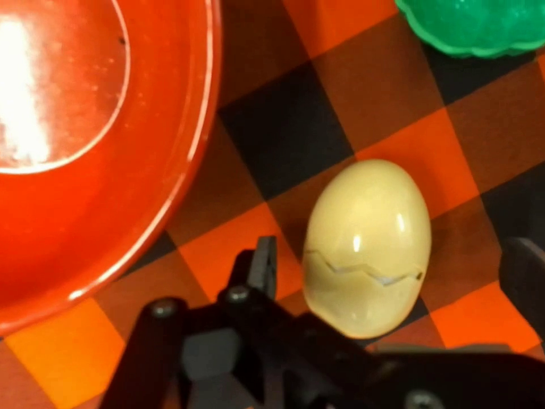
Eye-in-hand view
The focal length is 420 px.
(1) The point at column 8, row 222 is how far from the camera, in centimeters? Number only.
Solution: 15.7
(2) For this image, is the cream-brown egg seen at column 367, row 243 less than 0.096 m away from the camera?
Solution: No
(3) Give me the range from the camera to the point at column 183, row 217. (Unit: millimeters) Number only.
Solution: 170
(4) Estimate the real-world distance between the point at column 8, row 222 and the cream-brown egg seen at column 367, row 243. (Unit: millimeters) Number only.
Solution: 127
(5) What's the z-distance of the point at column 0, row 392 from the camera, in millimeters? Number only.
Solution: 189
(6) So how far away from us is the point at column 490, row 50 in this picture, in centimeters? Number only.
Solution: 12.4
